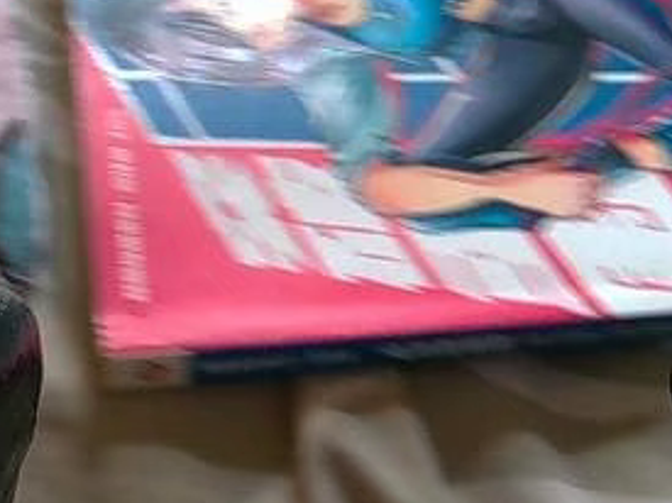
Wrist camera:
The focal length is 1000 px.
camera range to the book at pixel column 453, row 98 ... 9.5 inches
camera-to-point at column 546, row 35 distance ... 10.3 inches
sensor-to-point at column 152, row 242 distance ... 7.9 inches
lens-to-point at column 480, row 115 distance ... 9.5 inches
measured depth of the point at column 240, row 501 ... 7.9 inches
